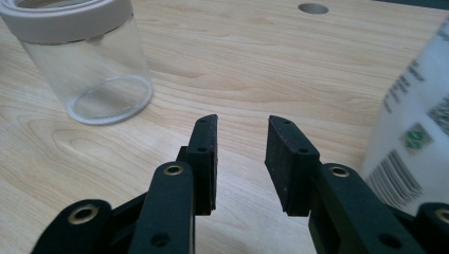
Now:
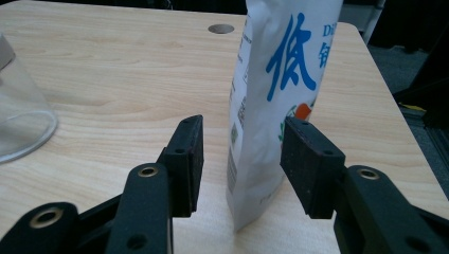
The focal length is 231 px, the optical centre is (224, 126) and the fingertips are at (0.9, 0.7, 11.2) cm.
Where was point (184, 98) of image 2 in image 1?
[285, 82]
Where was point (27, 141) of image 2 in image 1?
[125, 106]
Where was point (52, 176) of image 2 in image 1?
[153, 147]
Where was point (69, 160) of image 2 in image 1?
[168, 132]
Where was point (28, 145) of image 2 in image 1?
[126, 110]
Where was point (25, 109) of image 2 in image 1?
[121, 72]
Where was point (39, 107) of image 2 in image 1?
[134, 72]
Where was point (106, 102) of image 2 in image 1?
[199, 74]
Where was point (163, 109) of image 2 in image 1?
[263, 91]
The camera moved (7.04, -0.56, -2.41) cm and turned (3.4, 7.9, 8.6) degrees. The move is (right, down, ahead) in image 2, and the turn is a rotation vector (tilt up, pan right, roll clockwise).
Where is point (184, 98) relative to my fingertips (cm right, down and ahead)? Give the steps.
Match in image 1: (285, 82)
Lens distortion: small
With the camera's turn undone = (285, 82) rotated by (-3.4, -7.9, -8.6) degrees = (246, 91)
Parallax in x = 246 - 184 = 62 px
Pixels from centre = 246 - 224 = 22 px
Depth = (focal length · move right - pixels from centre · move ahead) / parallax = (231 · 7.04 - 22 · (-2.41)) / 62 = (1626.24 - (-53.02)) / 62 = 1679.26 / 62 = 27.1 cm
Right of the camera = (x - centre x) · depth / focal length = (184 - 224) · 27.1 / 231 = -4.7 cm
Down from the camera = (y - centre y) · depth / focal length = (98 - 126) · 27.1 / 231 = -3.3 cm
From the fingertips = (right, down, depth) - fingertips = (-4.7, -3.3, 27.1) - (0.9, 0.7, 11.2) = (-5.6, -4.0, 15.9) cm
Between the fingers? no
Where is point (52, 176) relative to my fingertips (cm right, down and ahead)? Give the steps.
Match in image 1: (153, 147)
Lens distortion: small
With the camera's turn undone = (153, 147) rotated by (-3.4, -7.9, -8.6) degrees = (121, 176)
Parallax in x = 121 - 52 = 69 px
Pixels from centre = 121 - 224 = -103 px
Depth = (focal length · move right - pixels from centre · move ahead) / parallax = (231 · 7.04 - (-103) · (-2.41)) / 69 = (1626.24 - 248.23) / 69 = 1378.01 / 69 = 20.0 cm
Right of the camera = (x - centre x) · depth / focal length = (52 - 224) · 20.0 / 231 = -14.9 cm
Down from the camera = (y - centre y) · depth / focal length = (176 - 126) · 20.0 / 231 = 4.3 cm
From the fingertips = (right, down, depth) - fingertips = (-14.9, 4.3, 20.0) - (0.9, 0.7, 11.2) = (-15.8, 3.6, 8.8) cm
Between the fingers? no
